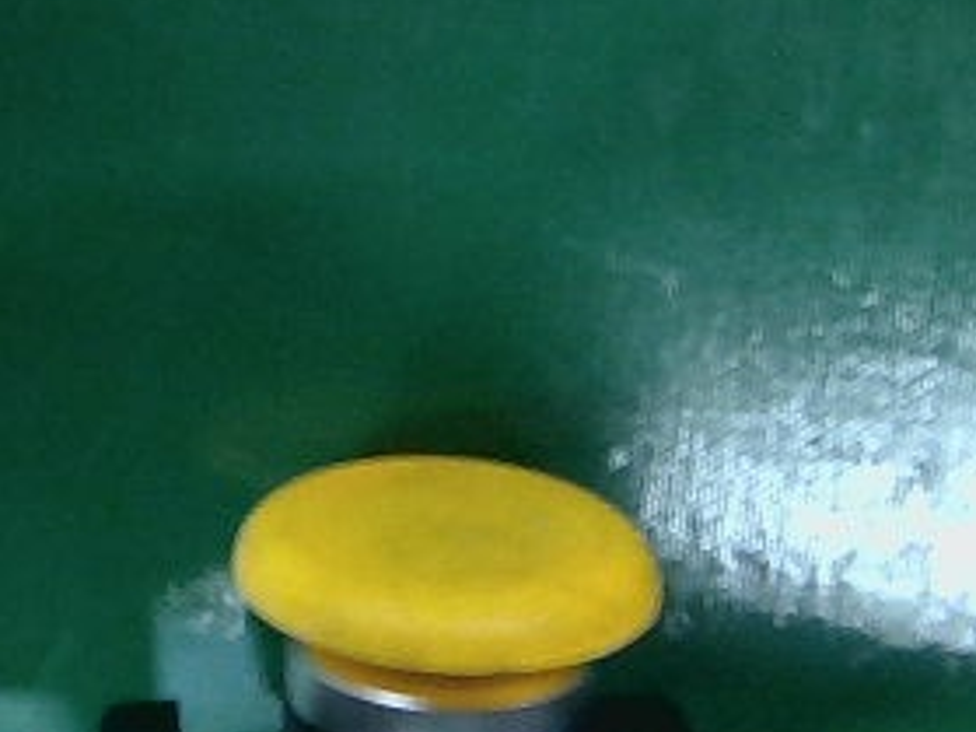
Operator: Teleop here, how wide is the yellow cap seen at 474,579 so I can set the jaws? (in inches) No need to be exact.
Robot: About 1in.
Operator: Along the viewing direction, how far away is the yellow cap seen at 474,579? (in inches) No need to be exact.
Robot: About 6in.
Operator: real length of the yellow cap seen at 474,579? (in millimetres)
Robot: About 38mm.
